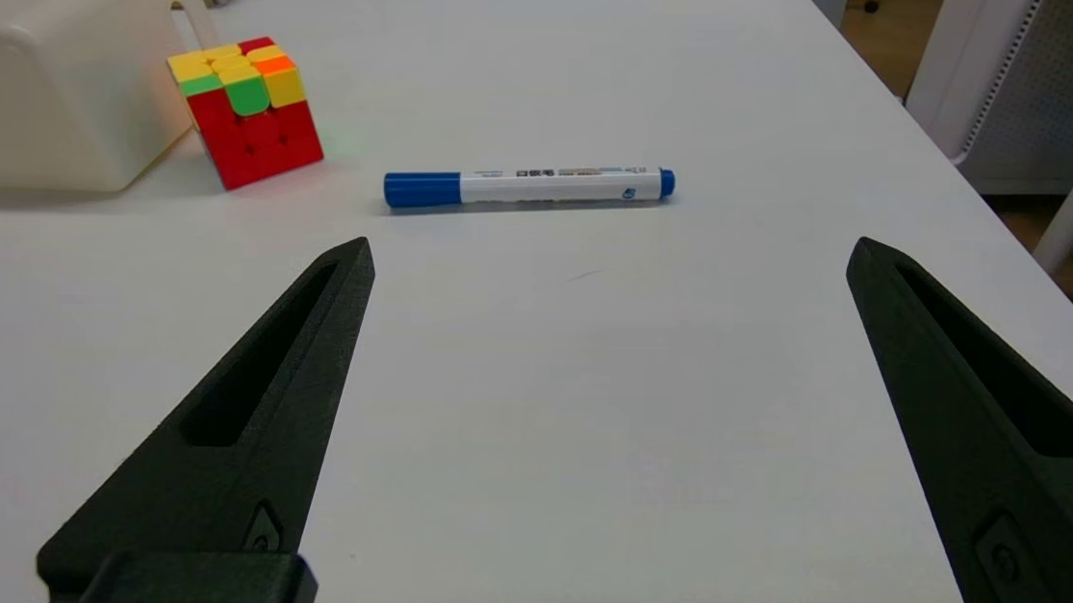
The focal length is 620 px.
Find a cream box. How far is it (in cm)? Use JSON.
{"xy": [53, 79], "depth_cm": 31.9}
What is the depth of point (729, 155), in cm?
39.9
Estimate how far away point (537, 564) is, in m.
0.233
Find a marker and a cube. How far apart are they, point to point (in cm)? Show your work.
Marker: at (527, 186), depth ~ 36.0 cm
Cube: at (246, 111), depth ~ 36.0 cm
Difference across the image ~ 16.9 cm
Depth difference = 36.0 - 36.0 = 0.0 cm
Total distance = sqrt(difference across the image**2 + depth difference**2) = sqrt(16.9**2 + 0.0**2) = 16.9 cm
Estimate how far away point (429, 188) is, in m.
0.360
